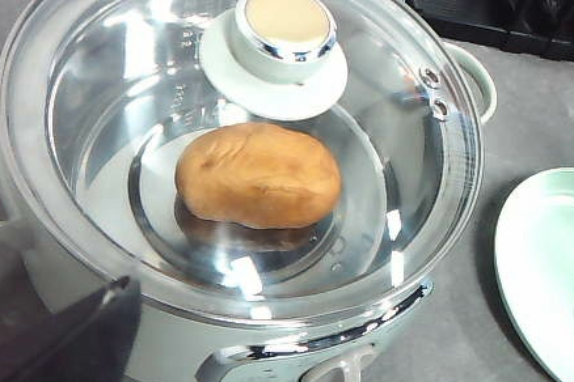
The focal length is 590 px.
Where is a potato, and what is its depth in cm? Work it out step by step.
Position in the image: (262, 175)
Edge pixels: (176, 175), (340, 175)
Span in the image = 340 − 176 = 164 px
Physical span ≈ 9.3 cm
Distance = focal length × physical span ÷ span in the image = 590 × 9.3 ÷ 164 = 33.5 cm
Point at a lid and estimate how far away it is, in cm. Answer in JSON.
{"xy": [108, 86], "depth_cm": 34.4}
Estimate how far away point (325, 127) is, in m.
0.42
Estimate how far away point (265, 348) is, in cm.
25.8
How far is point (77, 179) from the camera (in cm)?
33.2
